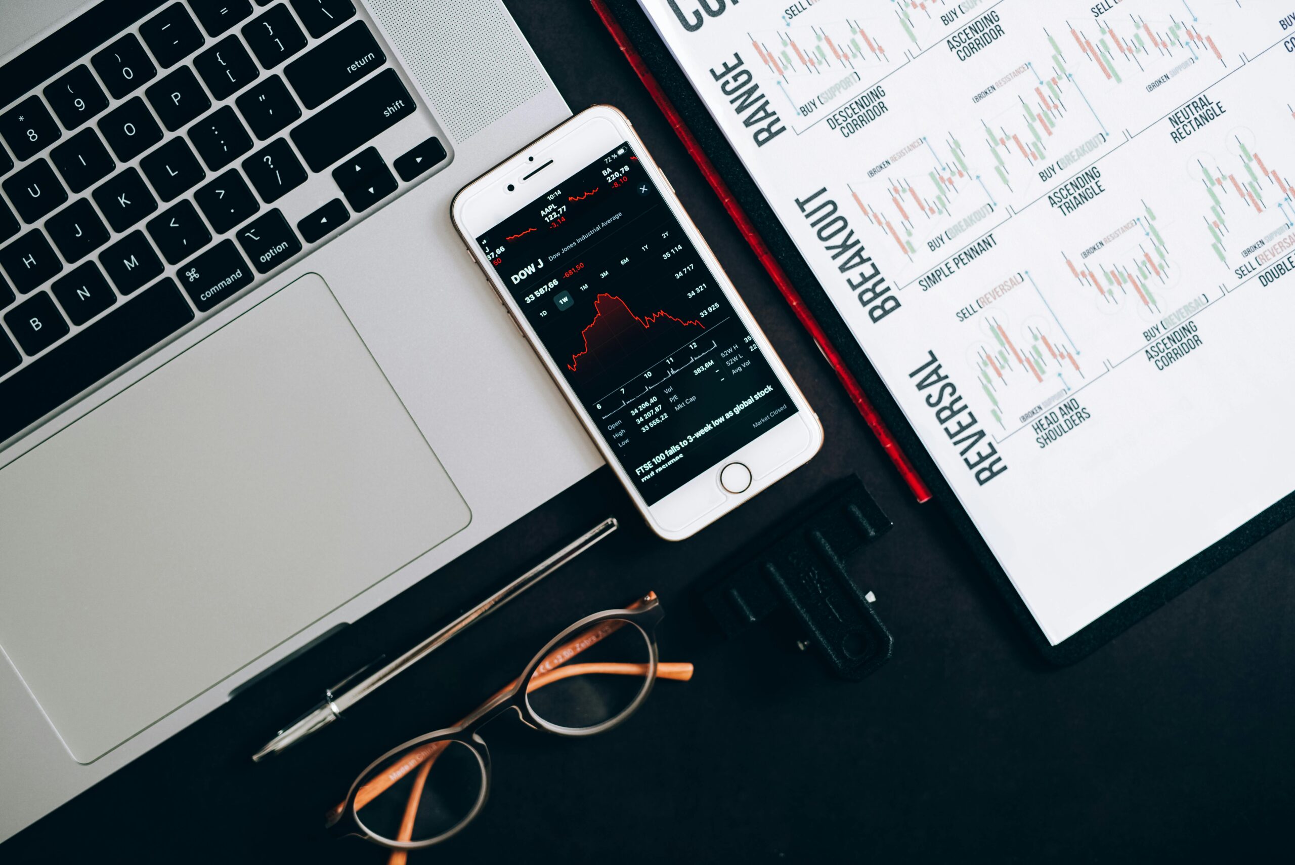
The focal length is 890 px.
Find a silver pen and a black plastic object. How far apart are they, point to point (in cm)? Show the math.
Silver pen: pixel (422, 649), depth ~ 29.0 cm
Black plastic object: pixel (813, 581), depth ~ 29.5 cm
Offset in the image plane ~ 13.0 cm
Depth offset = 29.5 - 29.0 = 0.5 cm
Distance = sqrt(offset in the image plane**2 + depth offset**2) = sqrt(13.0**2 + 0.5**2) = 13.0 cm
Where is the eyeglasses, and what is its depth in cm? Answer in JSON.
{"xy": [539, 697], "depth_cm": 30.1}
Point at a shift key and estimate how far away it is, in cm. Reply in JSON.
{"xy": [354, 119], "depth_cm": 25.8}
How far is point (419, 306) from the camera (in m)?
0.270
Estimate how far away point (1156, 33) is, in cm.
28.1
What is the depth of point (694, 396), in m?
0.284
